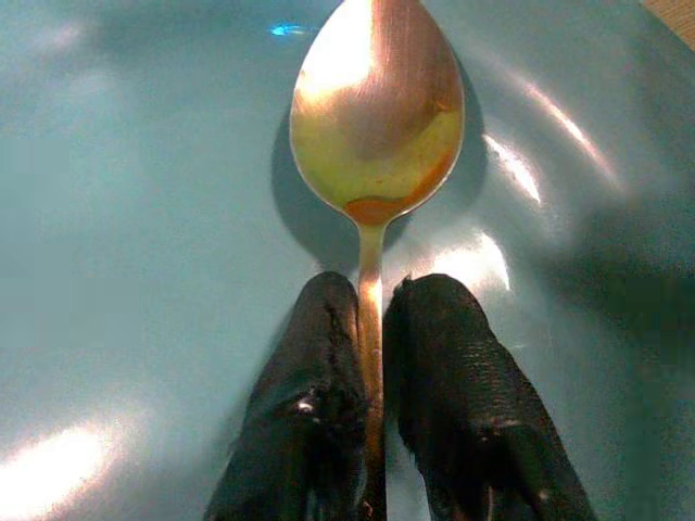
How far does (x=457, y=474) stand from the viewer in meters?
0.062

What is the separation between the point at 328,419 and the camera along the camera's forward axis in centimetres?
6.2

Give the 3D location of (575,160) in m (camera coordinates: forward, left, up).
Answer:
(0.105, -0.055, 0.023)

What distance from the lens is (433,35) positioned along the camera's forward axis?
0.335ft

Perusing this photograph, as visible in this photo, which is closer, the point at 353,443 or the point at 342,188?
the point at 353,443

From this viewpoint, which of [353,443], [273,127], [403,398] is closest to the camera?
[353,443]

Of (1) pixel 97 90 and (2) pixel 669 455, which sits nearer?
(2) pixel 669 455

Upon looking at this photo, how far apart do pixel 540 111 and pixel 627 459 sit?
0.080 metres

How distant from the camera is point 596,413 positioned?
0.296 ft

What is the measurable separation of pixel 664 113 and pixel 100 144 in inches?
5.25

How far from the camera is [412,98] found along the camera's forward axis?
10.2 cm

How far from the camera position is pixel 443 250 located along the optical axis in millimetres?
108

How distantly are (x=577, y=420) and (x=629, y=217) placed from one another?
0.047m

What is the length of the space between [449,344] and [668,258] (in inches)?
2.39

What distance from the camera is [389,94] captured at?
0.334ft

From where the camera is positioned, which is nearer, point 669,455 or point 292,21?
point 669,455

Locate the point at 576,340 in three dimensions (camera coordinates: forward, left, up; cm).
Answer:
(9.6, -5.1, -1.9)

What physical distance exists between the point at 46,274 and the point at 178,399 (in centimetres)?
4.1

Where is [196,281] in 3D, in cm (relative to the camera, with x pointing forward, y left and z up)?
(9.9, 3.4, -0.6)

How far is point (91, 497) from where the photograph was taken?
8.3 centimetres

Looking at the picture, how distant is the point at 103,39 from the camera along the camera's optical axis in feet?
0.339

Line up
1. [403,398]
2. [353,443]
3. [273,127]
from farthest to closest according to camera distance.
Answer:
[273,127] → [403,398] → [353,443]
